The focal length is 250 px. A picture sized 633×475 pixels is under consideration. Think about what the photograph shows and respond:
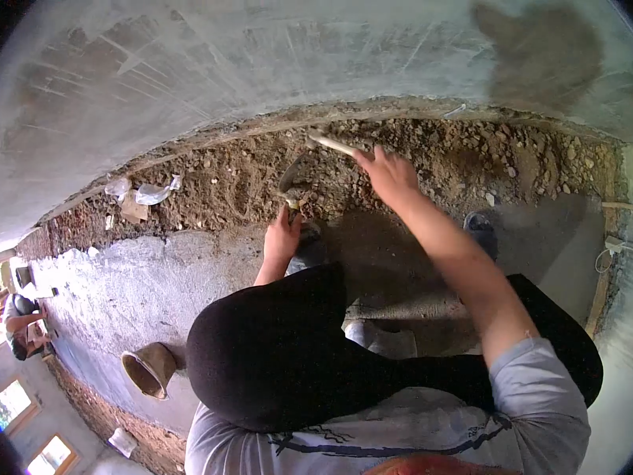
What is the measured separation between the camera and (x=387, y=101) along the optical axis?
1.697 feet

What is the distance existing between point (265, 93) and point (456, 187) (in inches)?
22.54

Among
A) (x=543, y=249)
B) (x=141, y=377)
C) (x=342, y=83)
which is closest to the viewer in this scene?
(x=342, y=83)

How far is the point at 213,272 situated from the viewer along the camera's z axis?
28.89 inches

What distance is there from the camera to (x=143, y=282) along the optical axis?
2.547ft

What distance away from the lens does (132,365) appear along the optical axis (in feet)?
2.341

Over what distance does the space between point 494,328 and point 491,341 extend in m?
0.020

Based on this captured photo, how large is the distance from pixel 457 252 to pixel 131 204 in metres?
1.025

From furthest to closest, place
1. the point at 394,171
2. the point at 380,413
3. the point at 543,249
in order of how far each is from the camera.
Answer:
the point at 543,249
the point at 394,171
the point at 380,413

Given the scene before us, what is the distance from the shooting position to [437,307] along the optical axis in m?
0.702

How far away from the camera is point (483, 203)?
0.621m

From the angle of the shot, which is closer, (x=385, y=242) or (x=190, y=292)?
(x=385, y=242)

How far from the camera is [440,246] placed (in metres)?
0.383

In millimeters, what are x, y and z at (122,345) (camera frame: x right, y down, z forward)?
(-987, 535, 846)

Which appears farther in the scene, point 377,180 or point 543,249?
point 543,249

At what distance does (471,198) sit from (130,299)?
133.4cm

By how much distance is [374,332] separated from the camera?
0.671 metres

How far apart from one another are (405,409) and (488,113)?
2.472 feet

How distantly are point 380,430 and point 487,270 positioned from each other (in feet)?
0.927

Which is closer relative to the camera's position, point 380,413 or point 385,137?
point 380,413

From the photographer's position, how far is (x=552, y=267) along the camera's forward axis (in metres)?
0.595

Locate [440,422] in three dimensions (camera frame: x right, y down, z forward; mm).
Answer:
(147, 224, 201)

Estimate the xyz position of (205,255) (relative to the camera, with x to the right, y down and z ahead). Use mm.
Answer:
(-355, 58, 724)
